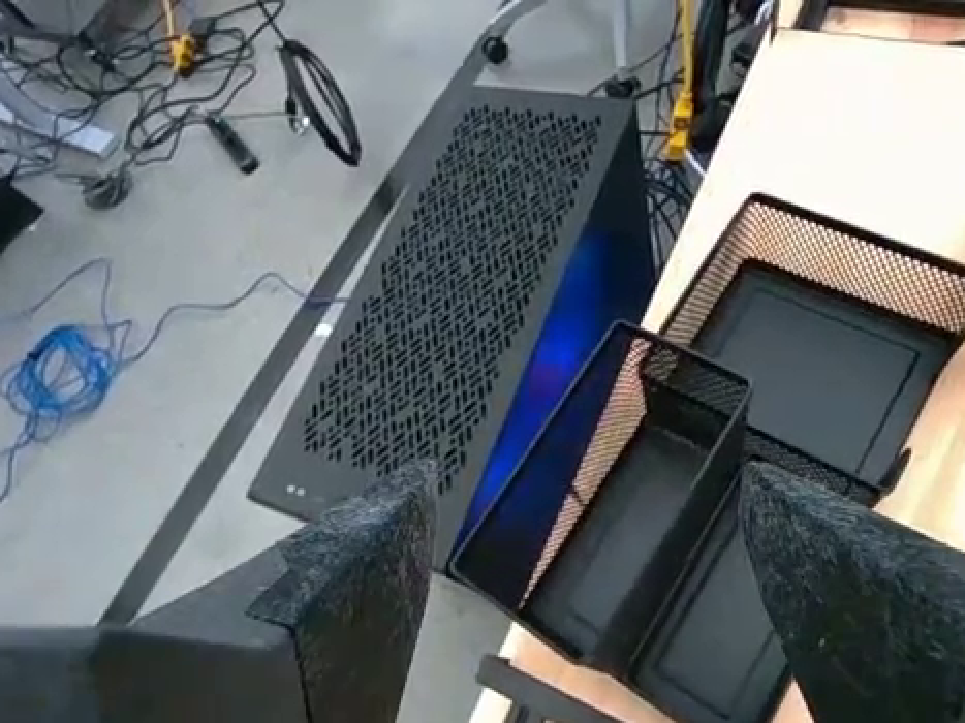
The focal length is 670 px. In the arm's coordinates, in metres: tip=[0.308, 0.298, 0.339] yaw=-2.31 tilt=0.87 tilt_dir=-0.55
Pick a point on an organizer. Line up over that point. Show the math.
Organizer: pixel (833, 312)
Where the gripper would land: (669, 648)
Offset right in the picture ≈ 0.093 m
Offset up in the picture ≈ 0.146 m
Picture right, in the arm's axes = (cos(yaw), sin(yaw)) = (cos(-2.31), sin(-2.31)) = (-0.674, -0.739)
Picture up, in the arm's axes = (-sin(yaw), cos(yaw)) = (0.739, -0.674)
Move = offset right · picture right + offset up · picture up = 0.093 · (-0.674, -0.739) + 0.146 · (0.739, -0.674) = (0.045, -0.167) m
New position = tip + move = (0.308, 0.298) + (0.045, -0.167) = (0.353, 0.131) m
Length of the move = √(0.045² + (-0.167)²) = 0.173 m
Lined up before moving (within 0.02 m)? 0.173 ≥ 0.02, so no
